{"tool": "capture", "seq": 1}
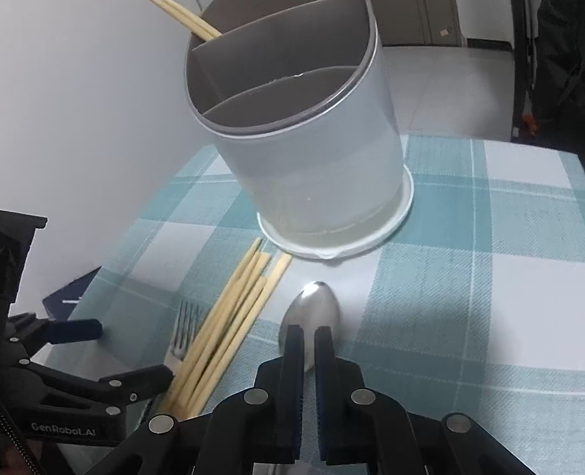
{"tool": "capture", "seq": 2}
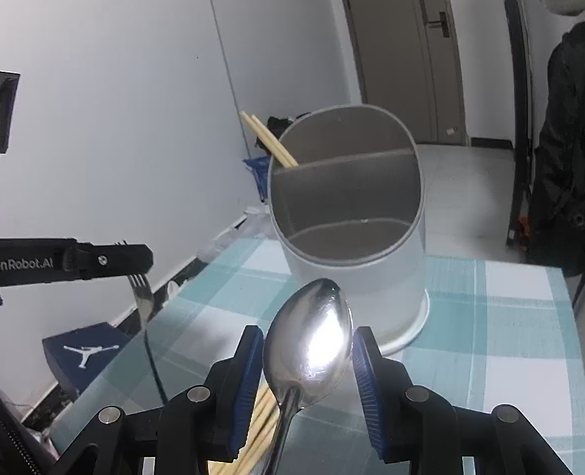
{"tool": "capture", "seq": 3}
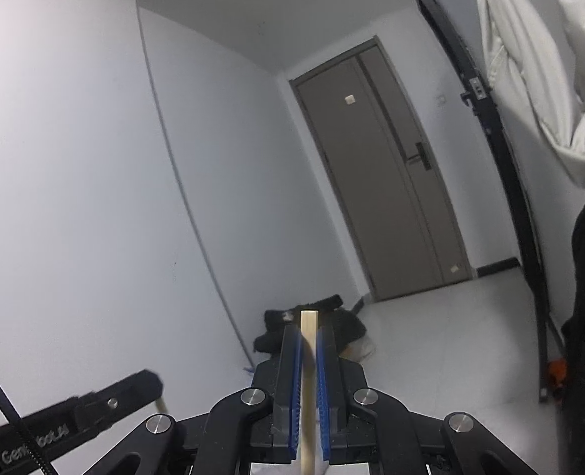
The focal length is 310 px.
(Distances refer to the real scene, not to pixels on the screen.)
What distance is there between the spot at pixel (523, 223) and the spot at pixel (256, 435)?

0.815 meters

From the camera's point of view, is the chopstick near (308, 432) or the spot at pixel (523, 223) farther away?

The spot at pixel (523, 223)

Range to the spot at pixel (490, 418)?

0.732 meters

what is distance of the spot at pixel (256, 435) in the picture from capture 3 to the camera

0.068 meters

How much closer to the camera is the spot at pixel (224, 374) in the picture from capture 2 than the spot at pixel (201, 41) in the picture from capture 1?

0.076 meters

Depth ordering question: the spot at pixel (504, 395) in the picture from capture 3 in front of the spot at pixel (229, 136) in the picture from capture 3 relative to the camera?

Yes

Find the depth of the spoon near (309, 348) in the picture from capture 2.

0.116 meters

